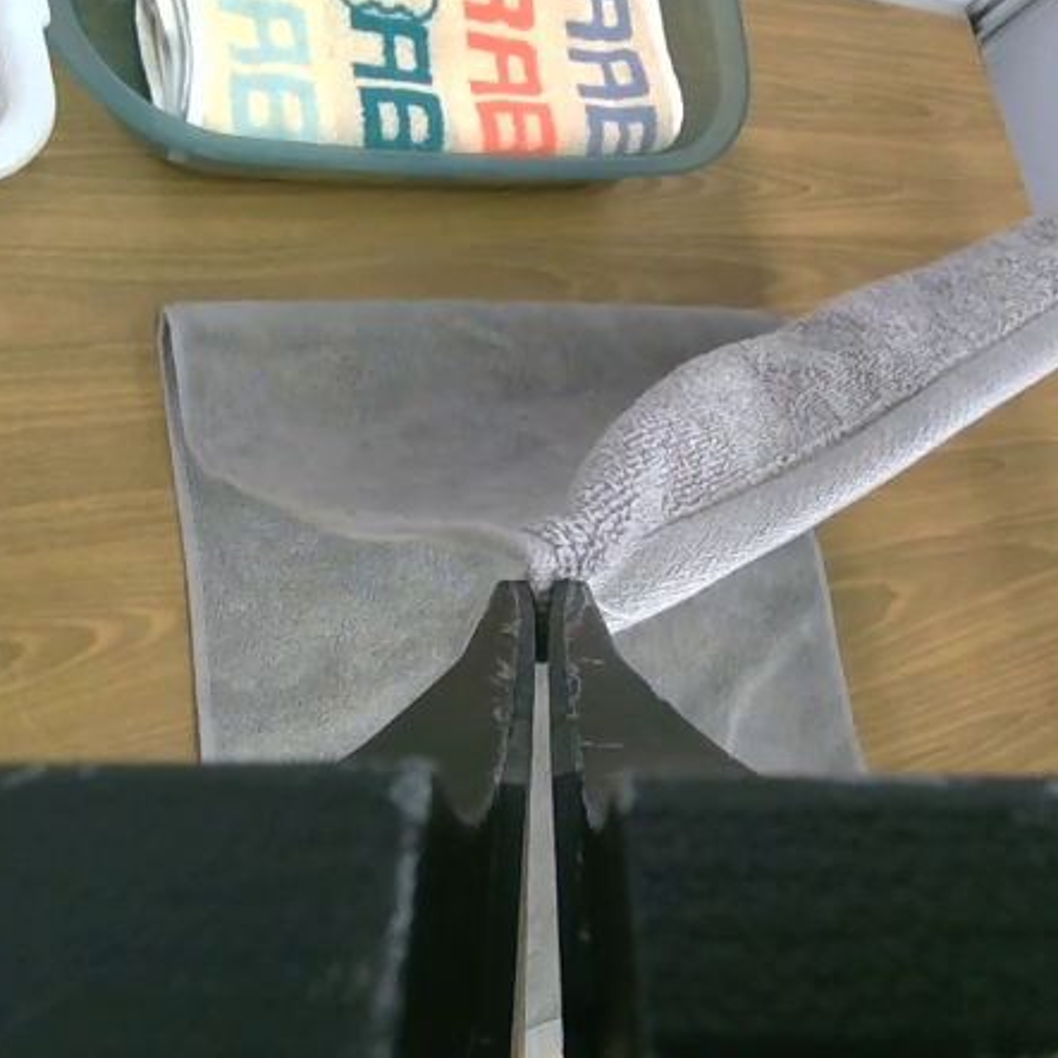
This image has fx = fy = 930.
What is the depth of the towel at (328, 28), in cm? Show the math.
Real span ≈ 27.1 cm
Endpoints: (136, 21), (665, 41)
Apparent span = √((665 - 136)² + (41 - 21)²) = 529 px
Distance = focal length · real span / apparent span = 930 · 27.1 / 529 = 47.6 cm
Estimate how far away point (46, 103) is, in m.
0.308
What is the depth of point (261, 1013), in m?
0.028
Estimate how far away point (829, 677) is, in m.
0.528
